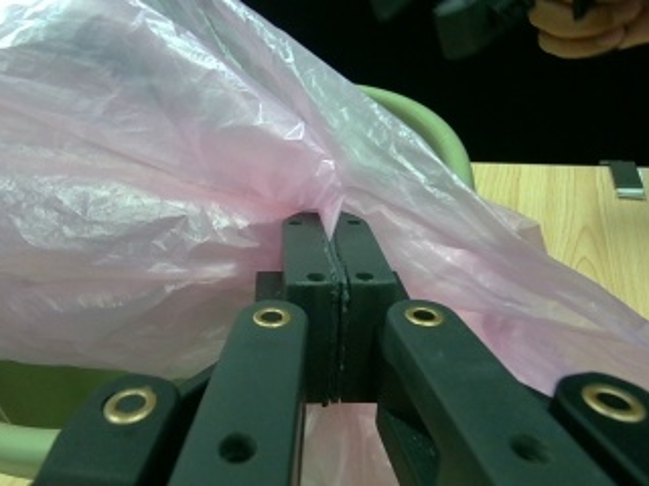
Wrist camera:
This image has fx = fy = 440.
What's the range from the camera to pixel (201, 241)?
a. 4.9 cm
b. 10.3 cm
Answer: b. 10.3 cm
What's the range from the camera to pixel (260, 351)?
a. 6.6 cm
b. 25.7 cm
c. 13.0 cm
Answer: a. 6.6 cm
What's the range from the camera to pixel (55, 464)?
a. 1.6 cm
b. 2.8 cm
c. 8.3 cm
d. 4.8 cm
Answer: d. 4.8 cm
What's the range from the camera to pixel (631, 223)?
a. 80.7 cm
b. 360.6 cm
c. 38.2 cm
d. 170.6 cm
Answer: c. 38.2 cm
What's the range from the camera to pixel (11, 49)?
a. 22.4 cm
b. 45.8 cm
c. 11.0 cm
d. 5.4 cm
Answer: c. 11.0 cm
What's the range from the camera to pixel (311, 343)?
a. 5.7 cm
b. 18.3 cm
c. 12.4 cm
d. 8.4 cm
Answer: d. 8.4 cm
